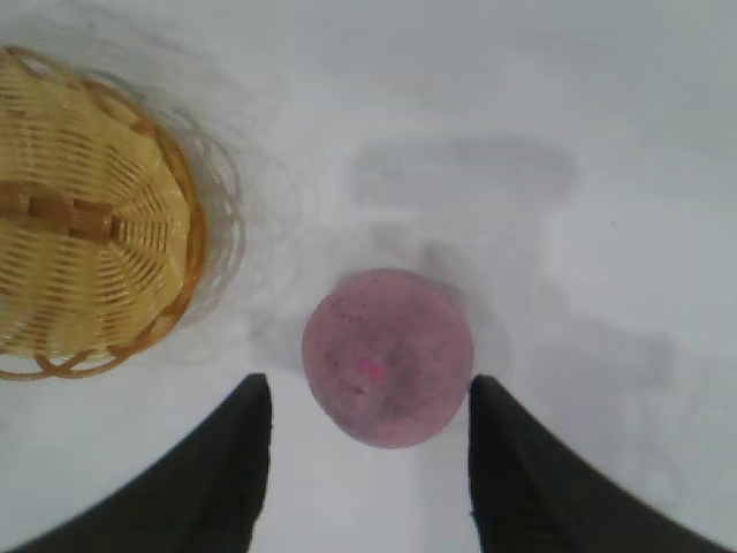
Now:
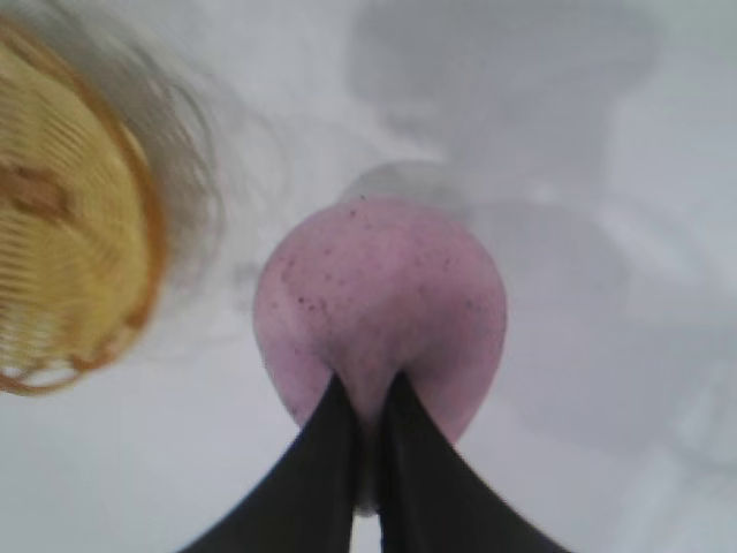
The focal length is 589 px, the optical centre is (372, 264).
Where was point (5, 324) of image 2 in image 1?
[49, 327]
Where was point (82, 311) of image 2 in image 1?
[119, 317]
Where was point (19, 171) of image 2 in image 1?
[78, 205]
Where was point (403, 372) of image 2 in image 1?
moved
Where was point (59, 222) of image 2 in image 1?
[108, 244]
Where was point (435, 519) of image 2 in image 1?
on the gripper
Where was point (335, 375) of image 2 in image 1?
moved
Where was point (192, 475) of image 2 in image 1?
hidden
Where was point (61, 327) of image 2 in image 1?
[100, 330]
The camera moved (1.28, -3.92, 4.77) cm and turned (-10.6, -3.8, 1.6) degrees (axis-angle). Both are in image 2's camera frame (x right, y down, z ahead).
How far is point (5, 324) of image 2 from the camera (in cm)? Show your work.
Match in image 1: (49, 327)
Lens distortion: small
With the camera's turn undone = (49, 327) rotated by (10.6, 3.8, -1.6) degrees = (100, 226)
Disparity in y = 226 − 324 = -98 px
Pixels from centre = 226 − 264 = -38 px
Depth = (focal length × move down − pixels from centre × move ahead) ÷ disparity = (589 × (-3.92) − (-38) × 4.77) ÷ (-98) = (-2308.88 − (-181.26)) ÷ (-98) = -2127.62 ÷ (-98) = 21.7 cm
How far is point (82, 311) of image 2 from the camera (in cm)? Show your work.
Match in image 1: (119, 317)
Lens distortion: small
With the camera's turn undone = (119, 317) rotated by (10.6, 3.8, -1.6) degrees = (164, 214)
Disparity in y = 214 − 311 = -97 px
Pixels from centre = 214 − 264 = -50 px
Depth = (focal length × move down − pixels from centre × move ahead) ÷ disparity = (589 × (-3.92) − (-50) × 4.77) ÷ (-97) = (-2308.88 − (-238.5)) ÷ (-97) = -2070.38 ÷ (-97) = 21.3 cm
